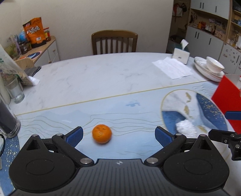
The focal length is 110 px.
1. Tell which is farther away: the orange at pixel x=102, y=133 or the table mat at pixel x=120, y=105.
the table mat
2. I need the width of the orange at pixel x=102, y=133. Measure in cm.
3.7 cm
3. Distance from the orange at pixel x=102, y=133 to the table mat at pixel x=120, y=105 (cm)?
10.7 cm
